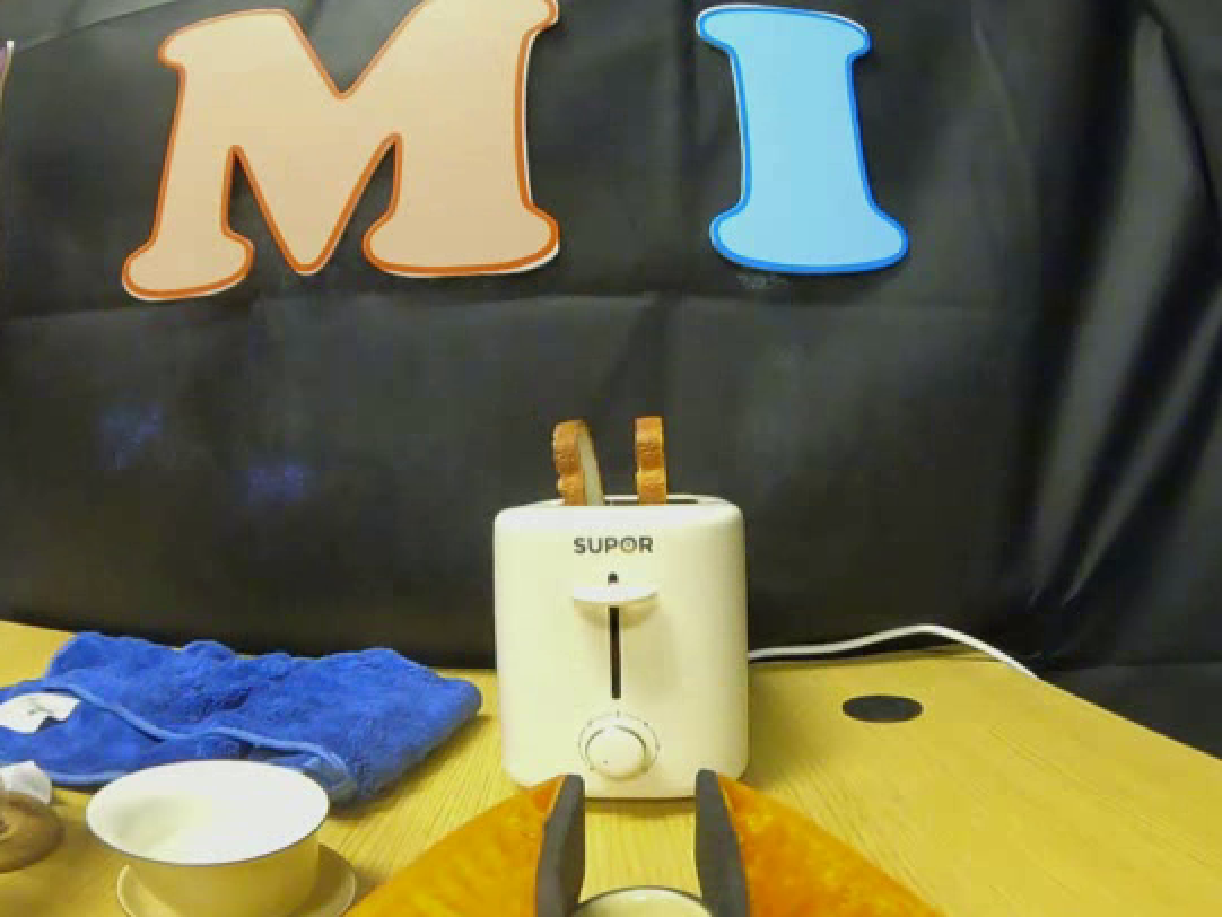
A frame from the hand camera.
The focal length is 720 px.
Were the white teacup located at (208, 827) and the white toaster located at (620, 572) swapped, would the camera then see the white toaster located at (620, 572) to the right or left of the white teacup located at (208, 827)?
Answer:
left
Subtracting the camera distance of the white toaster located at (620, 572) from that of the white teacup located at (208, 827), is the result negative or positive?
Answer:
negative
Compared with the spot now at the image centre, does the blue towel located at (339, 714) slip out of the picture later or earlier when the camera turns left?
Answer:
later
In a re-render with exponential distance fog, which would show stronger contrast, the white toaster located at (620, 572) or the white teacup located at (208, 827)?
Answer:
the white teacup
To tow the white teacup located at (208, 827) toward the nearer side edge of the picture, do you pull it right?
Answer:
no
